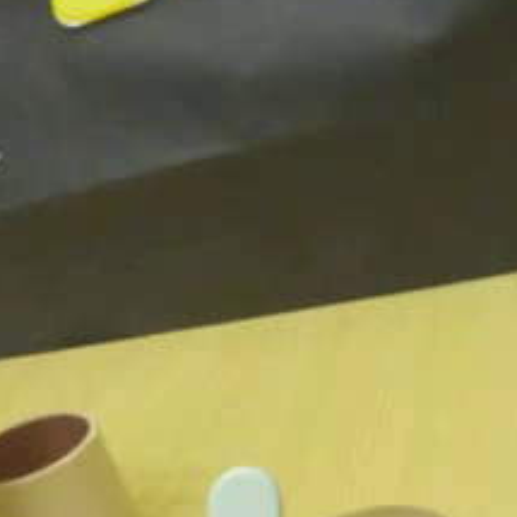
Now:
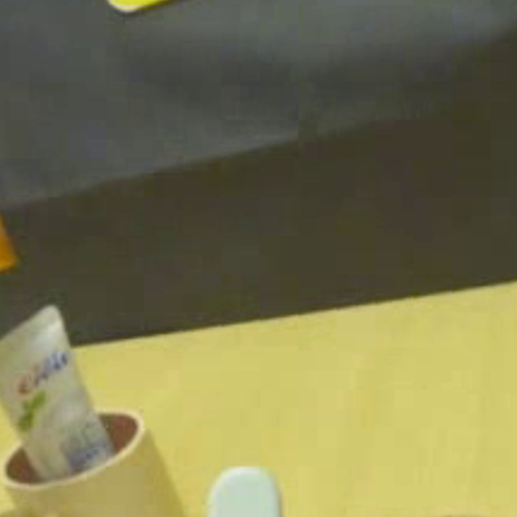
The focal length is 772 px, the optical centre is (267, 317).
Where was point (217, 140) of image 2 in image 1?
[160, 151]
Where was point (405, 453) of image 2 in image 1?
[341, 449]
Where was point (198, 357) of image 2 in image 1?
[143, 361]
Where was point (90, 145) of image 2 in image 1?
[38, 158]
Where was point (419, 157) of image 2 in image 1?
[355, 164]
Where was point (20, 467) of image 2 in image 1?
out of view
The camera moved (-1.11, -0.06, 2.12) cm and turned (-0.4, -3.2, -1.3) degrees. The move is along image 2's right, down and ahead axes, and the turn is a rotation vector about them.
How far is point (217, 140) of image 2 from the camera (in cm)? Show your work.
Same point in image 1: (160, 151)
Lens distortion: too large to triangulate
Depth ≈ 65.1 cm
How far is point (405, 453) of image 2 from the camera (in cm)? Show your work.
Same point in image 1: (341, 449)
Lens distortion: too large to triangulate
Depth ≈ 41.7 cm
